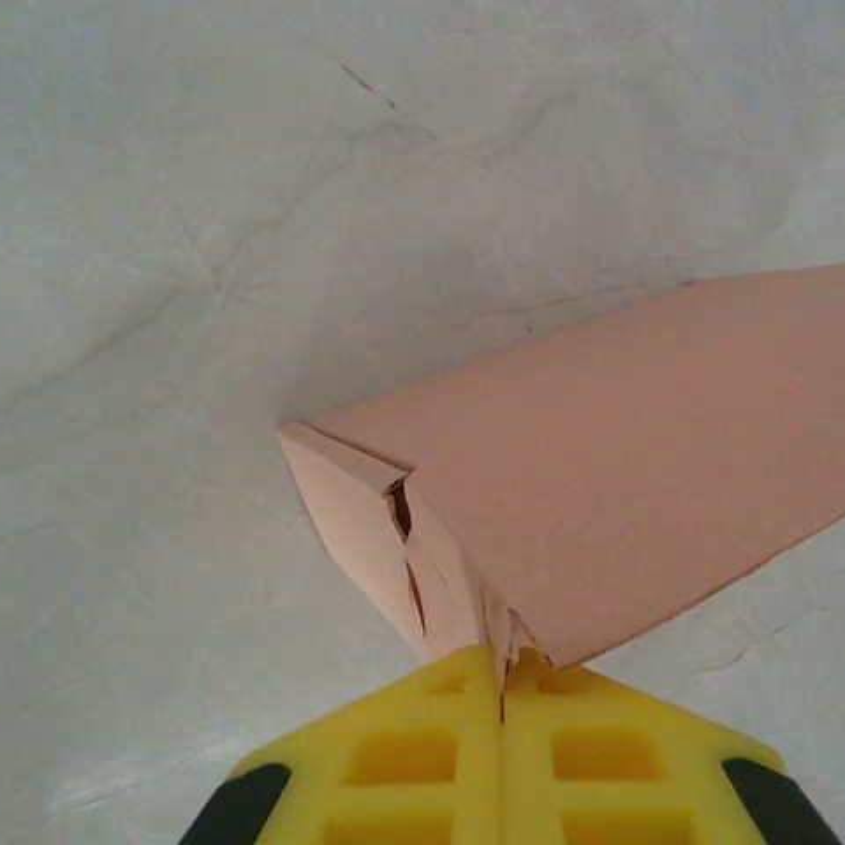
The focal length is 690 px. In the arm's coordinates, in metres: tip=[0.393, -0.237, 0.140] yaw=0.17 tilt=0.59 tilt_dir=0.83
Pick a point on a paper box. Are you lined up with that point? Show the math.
Paper box: at (555, 493)
Going straight down, the gripper lands at: (328, 531)
Gap right in the image ≈ 0.011 m
Gap up in the image ≈ 0.024 m
Image right, in the arm's axes = (cos(yaw), sin(yaw)) = (cos(0.17), sin(0.17)) = (0.986, 0.169)
Image up, in the arm's axes = (-sin(yaw), cos(yaw)) = (-0.169, 0.986)
Move = gap right * image right + gap up * image up = 0.011 * (0.986, 0.169) + 0.024 * (-0.169, 0.986) = (0.007, 0.026) m
Goal = tip + move = (0.393, -0.237) + (0.007, 0.026) = (0.400, -0.211) m
Distance to move = sqrt(0.007^2 + 0.026^2) = 0.027 m
Lined up (within 0.02 m)? 0.027 >= 0.02, so no
